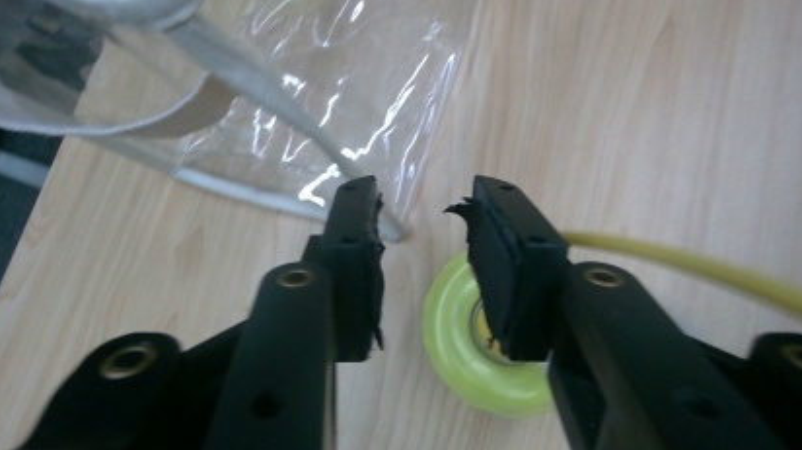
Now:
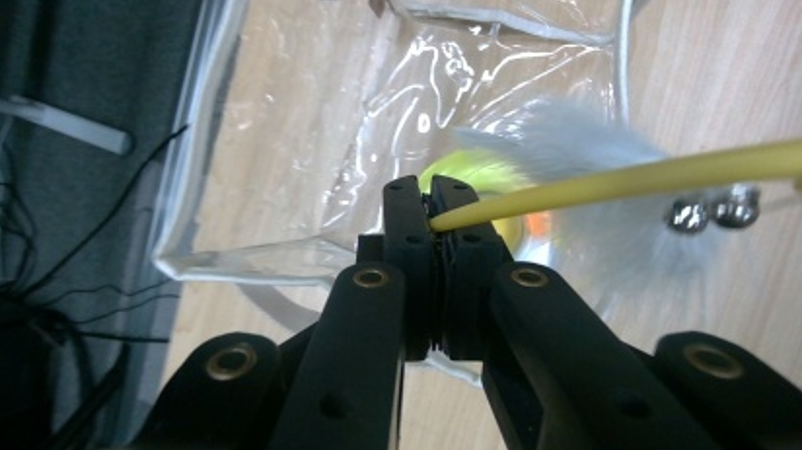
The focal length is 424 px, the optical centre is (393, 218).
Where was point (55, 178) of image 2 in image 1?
out of view
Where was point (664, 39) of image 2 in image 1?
out of view
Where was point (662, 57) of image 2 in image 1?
out of view
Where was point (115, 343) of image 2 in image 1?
hidden
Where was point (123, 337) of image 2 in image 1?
hidden
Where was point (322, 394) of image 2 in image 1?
on the gripper
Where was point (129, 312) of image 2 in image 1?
hidden
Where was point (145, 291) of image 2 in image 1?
hidden
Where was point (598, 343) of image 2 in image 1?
on the gripper
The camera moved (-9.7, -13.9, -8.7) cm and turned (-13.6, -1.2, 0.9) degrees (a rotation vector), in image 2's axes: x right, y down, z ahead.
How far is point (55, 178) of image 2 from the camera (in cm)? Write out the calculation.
In image 1: out of view, so can't triangulate
Depth by eye ~ 139.7 cm
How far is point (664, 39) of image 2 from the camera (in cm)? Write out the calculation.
In image 1: out of view, so can't triangulate
Depth by eye ~ 33.7 cm
